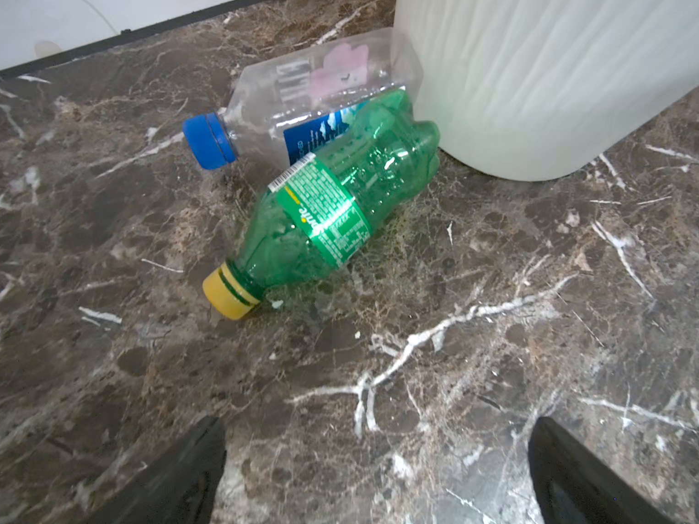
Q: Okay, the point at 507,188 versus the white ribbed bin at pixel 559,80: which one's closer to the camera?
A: the white ribbed bin at pixel 559,80
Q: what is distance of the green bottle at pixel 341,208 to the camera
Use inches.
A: 6.6 inches
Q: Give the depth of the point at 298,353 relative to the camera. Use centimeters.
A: 20.1 centimeters
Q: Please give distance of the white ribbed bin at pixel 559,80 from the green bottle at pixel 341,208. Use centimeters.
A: 13.7 centimeters
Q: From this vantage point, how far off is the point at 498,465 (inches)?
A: 7.3 inches
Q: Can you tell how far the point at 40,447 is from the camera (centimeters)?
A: 18.2 centimeters
